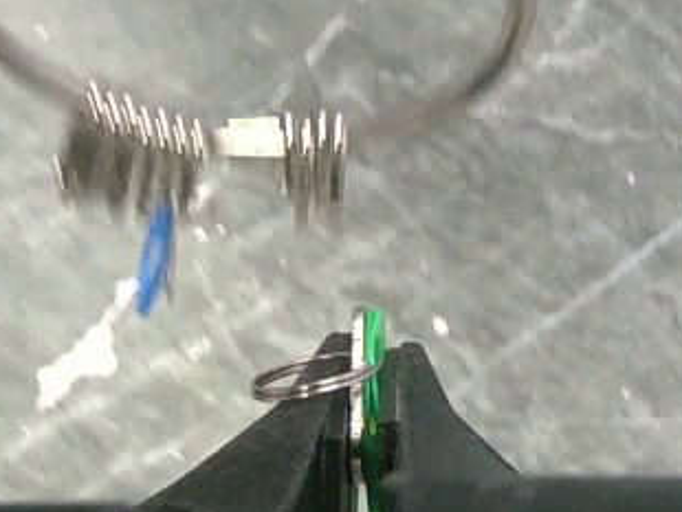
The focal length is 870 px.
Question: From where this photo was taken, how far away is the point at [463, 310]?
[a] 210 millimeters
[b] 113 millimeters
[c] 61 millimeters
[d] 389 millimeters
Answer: [d] 389 millimeters

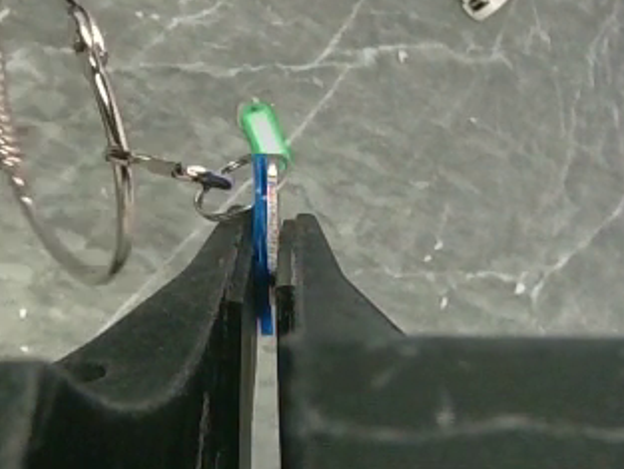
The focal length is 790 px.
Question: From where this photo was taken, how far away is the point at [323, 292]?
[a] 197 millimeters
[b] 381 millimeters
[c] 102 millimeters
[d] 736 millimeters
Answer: [c] 102 millimeters

